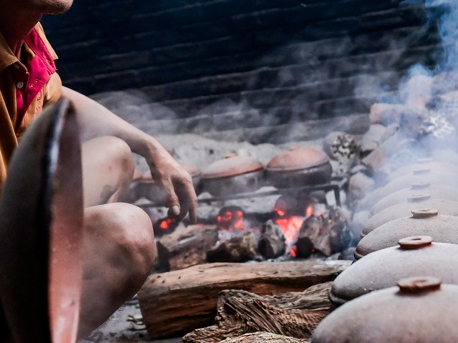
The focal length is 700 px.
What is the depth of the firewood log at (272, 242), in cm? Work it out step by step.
Edge pixels: (271, 219), (271, 258)
Physical span ≈ 30.2 cm
Apparent span = 258 - 219 = 39 px
Distance = focal length * physical span / apparent span = 700 * 30.2 / 39 = 542.1 cm
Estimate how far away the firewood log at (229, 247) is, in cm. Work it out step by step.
Edge pixels: (206, 253), (256, 251)
Physical span ≈ 37.0 cm
Apparent span = sqrt((256 - 206)^2 + (253 - 251)^2) = 50 px
Distance = focal length * physical span / apparent span = 700 * 37.0 / 50 = 518.0 cm
